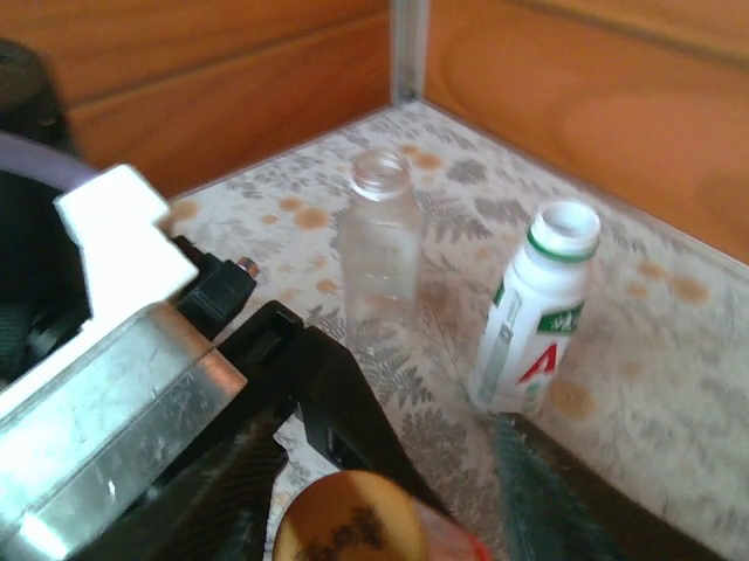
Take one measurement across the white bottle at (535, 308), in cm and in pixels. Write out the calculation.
Physical size ≈ 5.2 cm
Edges: (496, 294), (575, 323)
Size in pixels = √((575 - 496)² + (323 - 294)²) = 84 px
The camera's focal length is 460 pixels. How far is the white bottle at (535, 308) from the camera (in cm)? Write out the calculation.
Depth = focal length × physical size / size in pixels = 460 × 5.2 / 84 = 28.5 cm
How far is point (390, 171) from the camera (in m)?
0.305
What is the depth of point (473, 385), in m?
0.382
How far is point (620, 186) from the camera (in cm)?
60.3
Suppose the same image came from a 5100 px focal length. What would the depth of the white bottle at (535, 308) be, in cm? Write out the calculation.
Depth = focal length × physical size / size in pixels = 5100 × 5.2 / 84 = 315.7 cm
